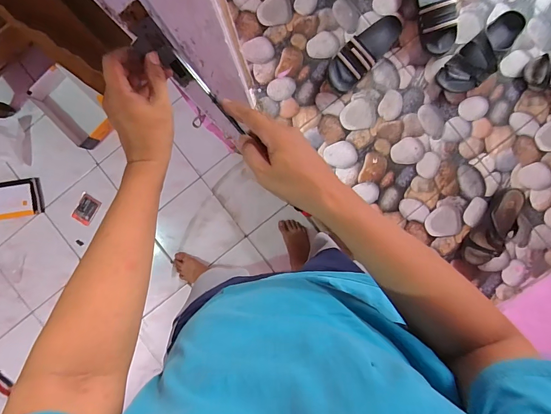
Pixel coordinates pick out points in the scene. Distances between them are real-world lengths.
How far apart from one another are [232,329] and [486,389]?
22.4cm

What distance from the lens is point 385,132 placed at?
98.6 cm

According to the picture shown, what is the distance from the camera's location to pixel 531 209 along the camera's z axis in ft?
3.19

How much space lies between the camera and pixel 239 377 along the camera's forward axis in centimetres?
28.2

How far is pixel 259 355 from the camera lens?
0.30m

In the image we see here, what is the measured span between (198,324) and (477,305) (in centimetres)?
28.6

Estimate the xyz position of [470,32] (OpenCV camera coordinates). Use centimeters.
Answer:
(55.8, -49.8, 97.0)

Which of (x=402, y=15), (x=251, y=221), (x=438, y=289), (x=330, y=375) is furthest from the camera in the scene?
(x=251, y=221)

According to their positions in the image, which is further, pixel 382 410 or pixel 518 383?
pixel 518 383

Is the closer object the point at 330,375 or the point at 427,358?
the point at 330,375

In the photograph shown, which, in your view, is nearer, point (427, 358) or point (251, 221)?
point (427, 358)

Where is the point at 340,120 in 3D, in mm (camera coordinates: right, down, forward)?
(190, -255, 995)

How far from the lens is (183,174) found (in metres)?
1.33

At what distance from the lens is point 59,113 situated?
4.423 feet

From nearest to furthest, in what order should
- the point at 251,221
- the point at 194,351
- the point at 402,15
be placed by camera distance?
the point at 194,351, the point at 402,15, the point at 251,221

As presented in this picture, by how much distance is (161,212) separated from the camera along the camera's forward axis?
135.8 centimetres

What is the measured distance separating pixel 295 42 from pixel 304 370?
0.94 m

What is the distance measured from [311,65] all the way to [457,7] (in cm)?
44.8

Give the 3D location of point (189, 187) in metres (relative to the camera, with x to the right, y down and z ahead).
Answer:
(-0.340, -0.078, 1.341)

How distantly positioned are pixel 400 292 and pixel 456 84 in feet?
2.68

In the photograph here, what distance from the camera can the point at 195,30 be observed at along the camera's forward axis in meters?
0.39

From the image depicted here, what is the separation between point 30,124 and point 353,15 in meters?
1.28

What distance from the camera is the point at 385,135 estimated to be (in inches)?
38.87
